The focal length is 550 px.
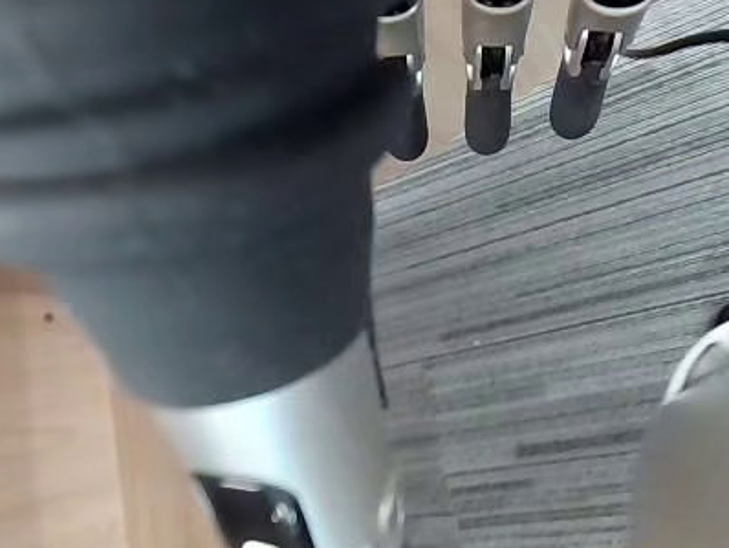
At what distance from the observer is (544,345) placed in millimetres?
600

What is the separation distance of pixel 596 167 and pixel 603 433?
0.28 metres

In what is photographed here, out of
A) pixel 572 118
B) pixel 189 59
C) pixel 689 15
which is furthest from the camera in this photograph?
pixel 689 15

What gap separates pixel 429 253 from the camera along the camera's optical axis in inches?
26.66

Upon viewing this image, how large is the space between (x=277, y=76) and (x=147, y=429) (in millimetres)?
836

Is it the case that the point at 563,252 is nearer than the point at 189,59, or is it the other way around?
the point at 189,59

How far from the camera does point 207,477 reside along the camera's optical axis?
0.222 ft

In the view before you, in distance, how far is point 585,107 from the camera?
182 mm

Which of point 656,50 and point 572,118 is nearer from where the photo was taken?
point 572,118

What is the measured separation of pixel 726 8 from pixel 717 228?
0.726 ft

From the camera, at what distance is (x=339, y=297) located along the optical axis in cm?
6.1

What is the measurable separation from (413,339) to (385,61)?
0.64m

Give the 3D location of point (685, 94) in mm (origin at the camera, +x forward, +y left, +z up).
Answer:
(536, -327, 184)

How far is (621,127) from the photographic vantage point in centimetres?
56.7

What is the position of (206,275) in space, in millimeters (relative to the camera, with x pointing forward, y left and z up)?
(52, 14, 0)

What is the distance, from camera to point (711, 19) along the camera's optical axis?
0.53 metres

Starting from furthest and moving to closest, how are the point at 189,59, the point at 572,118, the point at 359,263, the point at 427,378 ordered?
the point at 427,378 > the point at 572,118 > the point at 359,263 > the point at 189,59

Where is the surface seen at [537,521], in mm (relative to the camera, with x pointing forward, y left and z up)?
(596, -188, -270)

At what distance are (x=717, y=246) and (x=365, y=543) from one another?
56.2cm

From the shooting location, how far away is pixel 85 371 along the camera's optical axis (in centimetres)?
82.8

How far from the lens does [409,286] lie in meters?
0.69

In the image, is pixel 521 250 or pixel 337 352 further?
pixel 521 250

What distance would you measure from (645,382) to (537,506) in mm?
181
